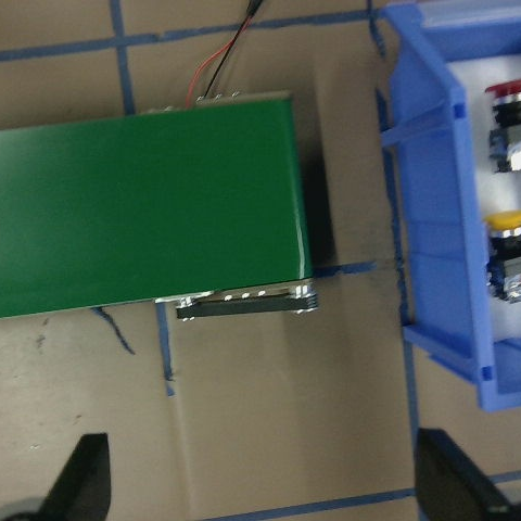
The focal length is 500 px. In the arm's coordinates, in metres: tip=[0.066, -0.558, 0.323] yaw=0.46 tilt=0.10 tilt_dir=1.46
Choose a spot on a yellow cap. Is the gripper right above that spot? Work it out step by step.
Yellow cap: pixel (500, 221)
Spot straight below the gripper: (221, 317)
Offset right in the image ~ 0.244 m
Offset up in the image ~ 0.079 m
Image right, in the arm's axes = (cos(yaw), sin(yaw)) = (cos(0.46), sin(0.46)) = (0.896, 0.444)
Image up, in the arm's axes = (-sin(yaw), cos(yaw)) = (-0.444, 0.896)
Move = offset right * image right + offset up * image up = 0.244 * (0.896, 0.444) + 0.079 * (-0.444, 0.896) = (0.184, 0.179) m
New position = tip + move = (0.066, -0.558) + (0.184, 0.179) = (0.250, -0.379) m
Distance to move = sqrt(0.184**2 + 0.179**2) = 0.257 m
Lined up (within 0.02 m)? 0.257 >= 0.02, so no
